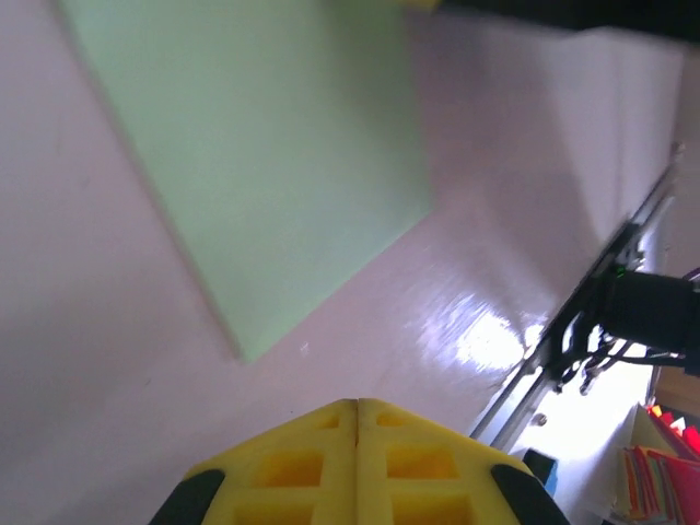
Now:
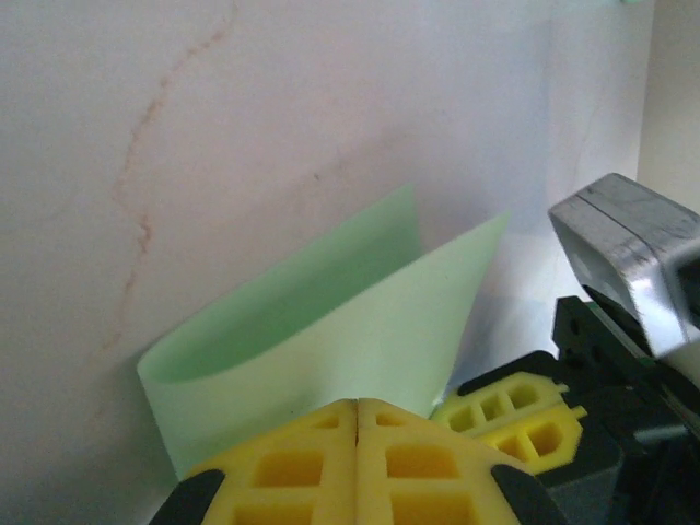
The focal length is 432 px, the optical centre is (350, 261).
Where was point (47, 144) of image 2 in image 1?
out of view
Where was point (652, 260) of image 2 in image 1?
out of view
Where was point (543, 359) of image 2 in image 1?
moved
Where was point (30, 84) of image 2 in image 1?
out of view
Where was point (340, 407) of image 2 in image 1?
on the gripper
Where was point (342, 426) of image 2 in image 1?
on the gripper
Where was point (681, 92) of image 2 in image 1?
out of view
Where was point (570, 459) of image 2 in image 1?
out of view
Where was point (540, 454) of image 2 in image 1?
out of view
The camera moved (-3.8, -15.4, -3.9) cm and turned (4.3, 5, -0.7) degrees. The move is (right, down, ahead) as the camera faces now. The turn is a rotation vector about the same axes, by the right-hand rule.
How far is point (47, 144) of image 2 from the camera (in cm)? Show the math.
Same point in image 1: out of view, so can't triangulate
Estimated depth: about 6.2 cm
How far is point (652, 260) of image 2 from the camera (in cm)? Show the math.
Same point in image 1: out of view, so can't triangulate
Estimated depth: about 10.5 cm
